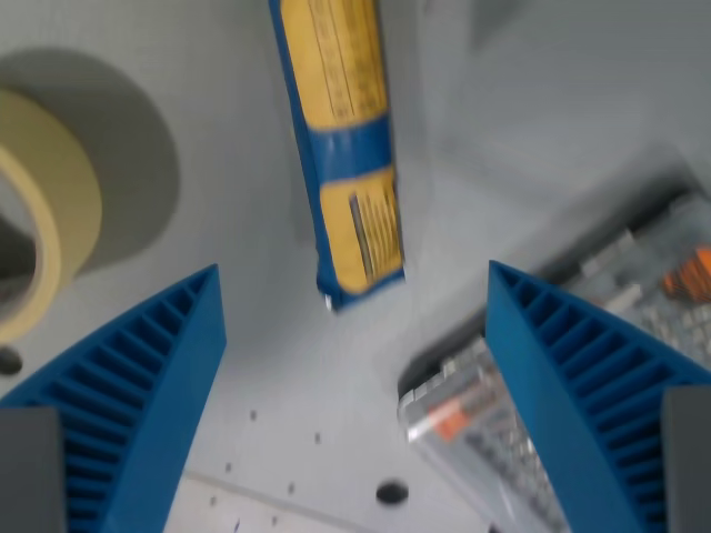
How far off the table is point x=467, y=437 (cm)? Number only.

1.9

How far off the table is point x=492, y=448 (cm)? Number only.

1.8

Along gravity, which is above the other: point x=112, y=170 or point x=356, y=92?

point x=356, y=92

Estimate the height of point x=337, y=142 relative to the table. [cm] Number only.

2.9

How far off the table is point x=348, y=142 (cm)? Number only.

2.9

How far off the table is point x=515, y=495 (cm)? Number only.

1.7

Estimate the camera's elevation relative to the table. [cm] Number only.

28.6

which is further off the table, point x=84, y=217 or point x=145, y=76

point x=84, y=217

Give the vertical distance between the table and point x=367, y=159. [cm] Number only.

2.8

